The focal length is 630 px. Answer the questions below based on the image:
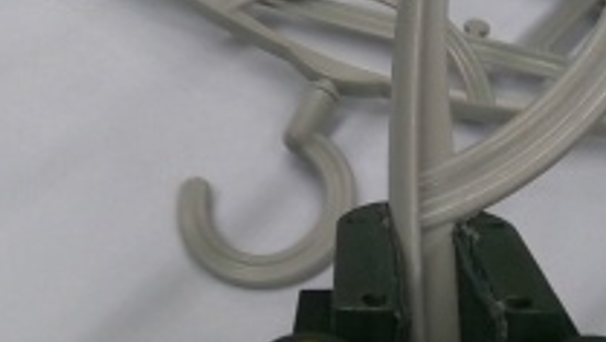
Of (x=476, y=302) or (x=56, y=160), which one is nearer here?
(x=476, y=302)

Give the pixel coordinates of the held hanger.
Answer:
(416,94)

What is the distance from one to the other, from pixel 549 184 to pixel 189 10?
171 mm

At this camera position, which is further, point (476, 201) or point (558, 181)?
point (558, 181)

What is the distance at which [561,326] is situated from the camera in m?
0.070

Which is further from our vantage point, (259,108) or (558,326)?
(259,108)

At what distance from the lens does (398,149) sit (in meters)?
0.090

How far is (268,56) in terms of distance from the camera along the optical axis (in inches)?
10.65

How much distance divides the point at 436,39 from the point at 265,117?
164 mm

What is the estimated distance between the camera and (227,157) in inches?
9.66

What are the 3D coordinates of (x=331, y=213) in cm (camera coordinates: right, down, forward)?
(1.1, 1.5, 22.4)

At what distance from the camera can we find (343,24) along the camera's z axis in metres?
0.267

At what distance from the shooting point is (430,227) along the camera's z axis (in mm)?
87

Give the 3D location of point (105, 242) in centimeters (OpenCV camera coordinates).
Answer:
(-7.0, 2.6, 23.2)

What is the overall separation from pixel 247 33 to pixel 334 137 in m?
0.057

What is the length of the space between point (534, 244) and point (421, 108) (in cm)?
14.0

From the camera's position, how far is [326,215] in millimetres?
224

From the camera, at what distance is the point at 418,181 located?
0.290 feet
